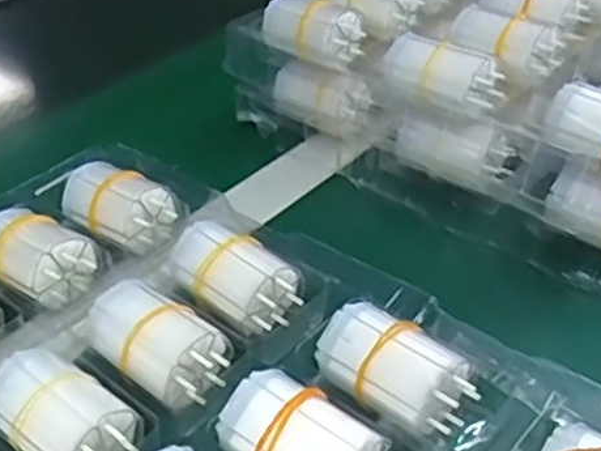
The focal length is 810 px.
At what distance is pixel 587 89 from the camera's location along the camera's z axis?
15.55 inches

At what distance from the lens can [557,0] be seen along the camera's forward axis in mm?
483

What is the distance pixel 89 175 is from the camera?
441 millimetres

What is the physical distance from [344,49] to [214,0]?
1175mm

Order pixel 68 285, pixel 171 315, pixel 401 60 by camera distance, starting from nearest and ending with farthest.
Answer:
pixel 171 315 → pixel 68 285 → pixel 401 60

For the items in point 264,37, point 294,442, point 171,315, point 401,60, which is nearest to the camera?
point 294,442

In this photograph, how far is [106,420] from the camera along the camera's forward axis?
31.4 cm

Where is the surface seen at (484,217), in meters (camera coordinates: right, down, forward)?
(0.099, -0.004, 0.437)

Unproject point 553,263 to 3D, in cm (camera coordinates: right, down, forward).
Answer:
(12.7, 1.9, 40.6)

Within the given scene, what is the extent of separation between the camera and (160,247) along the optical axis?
42.6 cm

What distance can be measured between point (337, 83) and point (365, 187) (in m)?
0.071

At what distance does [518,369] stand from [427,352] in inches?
1.58

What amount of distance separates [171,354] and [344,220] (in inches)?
7.15

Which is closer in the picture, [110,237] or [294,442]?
[294,442]

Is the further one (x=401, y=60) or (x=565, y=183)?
(x=401, y=60)

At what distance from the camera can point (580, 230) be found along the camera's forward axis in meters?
0.409

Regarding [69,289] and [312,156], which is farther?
[312,156]

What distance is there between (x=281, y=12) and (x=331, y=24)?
0.036 meters

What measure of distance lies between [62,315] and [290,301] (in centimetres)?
11.4

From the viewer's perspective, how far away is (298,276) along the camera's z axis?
379 mm

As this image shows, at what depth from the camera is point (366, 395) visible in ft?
1.073

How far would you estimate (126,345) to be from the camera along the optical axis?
340 mm

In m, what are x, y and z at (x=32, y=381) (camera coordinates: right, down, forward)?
(-0.109, 0.063, 0.325)
